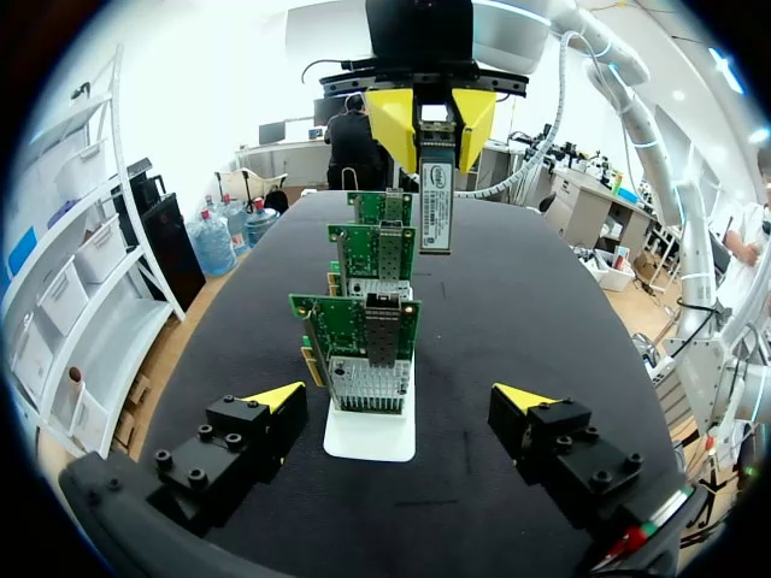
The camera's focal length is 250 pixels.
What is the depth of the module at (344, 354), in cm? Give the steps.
Actual span ~ 6.4 cm
Opposite edges: (302, 354), (412, 354)
Span in the image = 412 - 302 = 110 px
Depth = focal length * actual span / span in the image = 250 * 6.4 / 110 = 14.5 cm
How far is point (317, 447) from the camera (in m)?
0.189
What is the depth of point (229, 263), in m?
1.576
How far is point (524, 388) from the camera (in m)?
0.243
